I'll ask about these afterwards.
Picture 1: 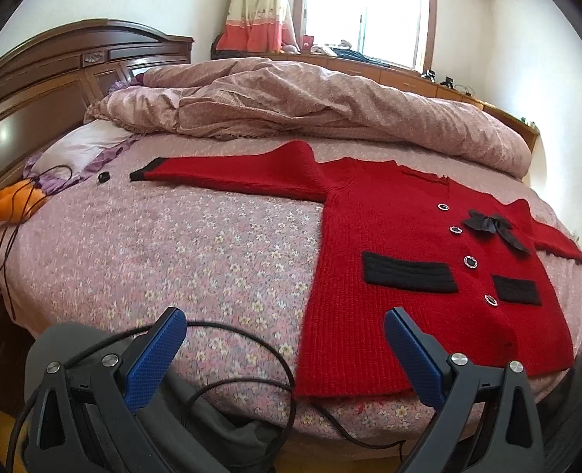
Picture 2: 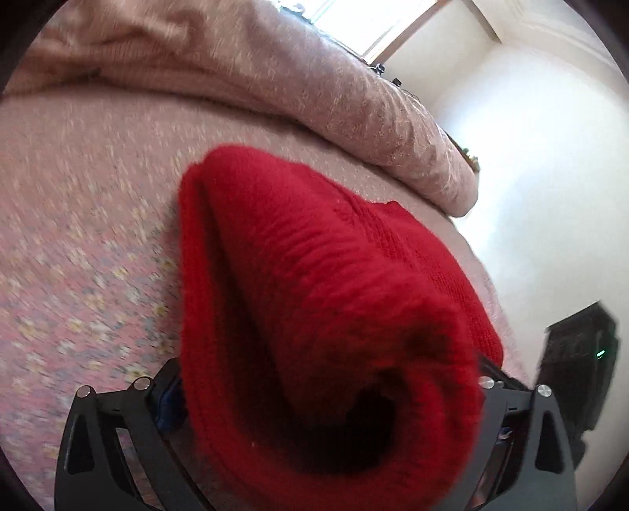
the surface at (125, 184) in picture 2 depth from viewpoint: 126 millimetres
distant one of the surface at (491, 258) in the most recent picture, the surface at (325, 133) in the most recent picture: the surface at (491, 258) in the most recent picture
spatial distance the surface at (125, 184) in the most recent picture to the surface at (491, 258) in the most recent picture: 1904 millimetres
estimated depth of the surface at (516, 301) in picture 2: 1193 millimetres
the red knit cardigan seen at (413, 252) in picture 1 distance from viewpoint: 263 millimetres
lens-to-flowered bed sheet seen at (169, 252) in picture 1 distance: 246 millimetres
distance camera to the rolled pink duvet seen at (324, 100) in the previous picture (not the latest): 529 millimetres
